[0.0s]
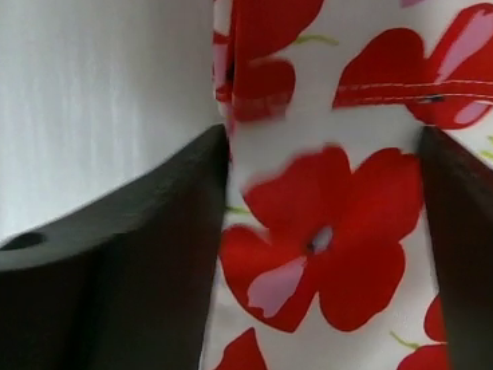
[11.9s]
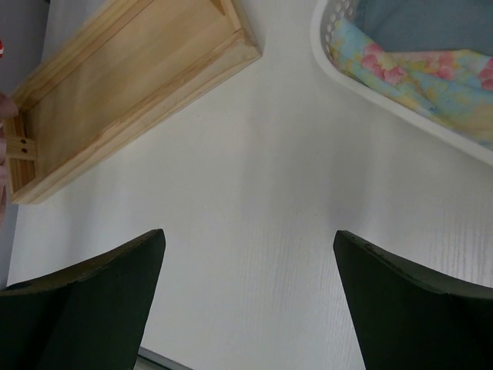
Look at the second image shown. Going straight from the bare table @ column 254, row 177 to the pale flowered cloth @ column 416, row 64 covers 23 centimetres.
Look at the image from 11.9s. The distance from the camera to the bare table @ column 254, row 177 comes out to 42 centimetres.
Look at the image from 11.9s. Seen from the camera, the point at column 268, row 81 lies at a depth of 42 centimetres.
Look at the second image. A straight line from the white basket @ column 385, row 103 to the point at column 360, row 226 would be 15 centimetres long.
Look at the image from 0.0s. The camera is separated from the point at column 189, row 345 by 11 centimetres.
